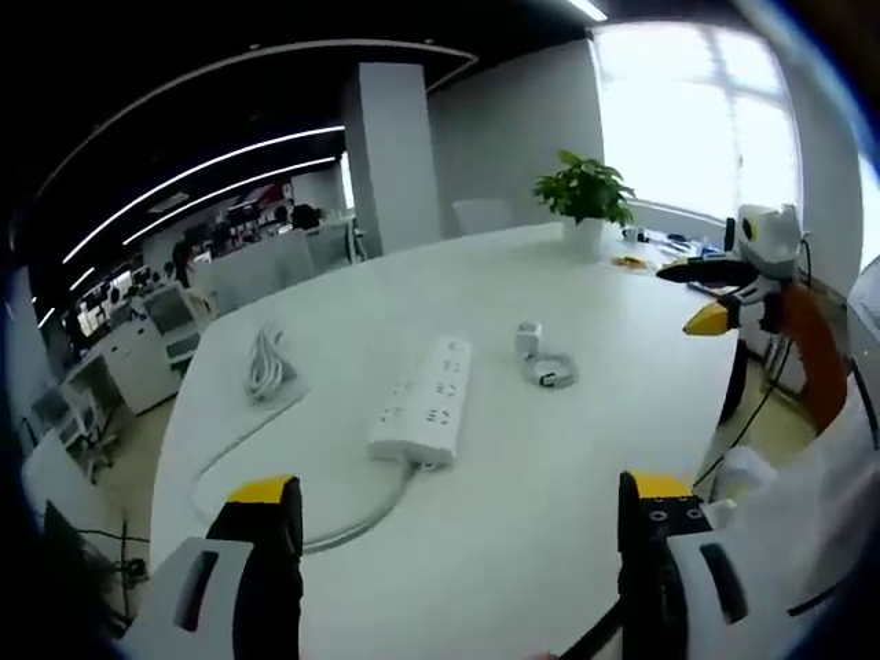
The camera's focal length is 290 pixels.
If the potted plant started tipping sideways toward the white power strip, which side of the potted plant, right or left as the camera sees it, would need a brace?

Left

If the white power strip slides left in the image, does the sideways gap between it and the potted plant get smaller?

No

If they were matching objects, which would take up fewer pixels in this wrist-camera shot, the white power strip or the potted plant?

The potted plant

If the camera focused exactly on the white power strip, would the potted plant be blurred because it lies behind the focus or in front of the focus?

Behind the focus

Which side of the photo, bottom or top, should a crop start from so that the potted plant disappears before the white power strip?

Top

